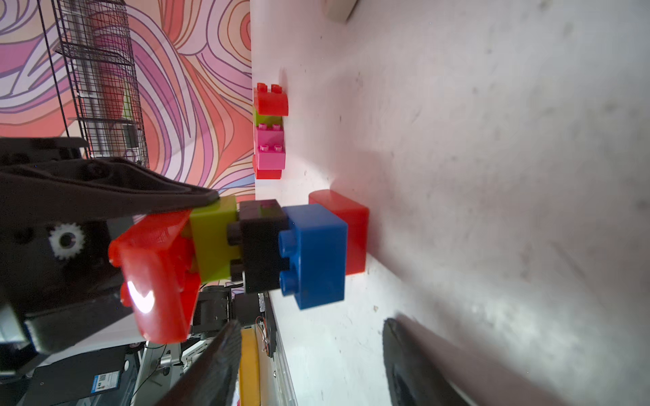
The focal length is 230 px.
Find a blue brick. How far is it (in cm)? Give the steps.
Location: (315, 239)
Opposite edges: (281, 256), (345, 256)
Apparent span = 345 - 281 = 64 px
Real span ~ 2.6 cm
Depth = focal length * real span / apparent span = 230 * 2.6 / 64 = 9.3 cm
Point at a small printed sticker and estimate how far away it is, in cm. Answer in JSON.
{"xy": [105, 381], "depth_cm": 74.3}
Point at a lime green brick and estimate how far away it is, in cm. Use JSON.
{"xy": [211, 217], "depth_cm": 10.1}
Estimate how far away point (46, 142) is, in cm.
11.9
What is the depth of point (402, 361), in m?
0.075
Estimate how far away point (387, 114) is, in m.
0.090
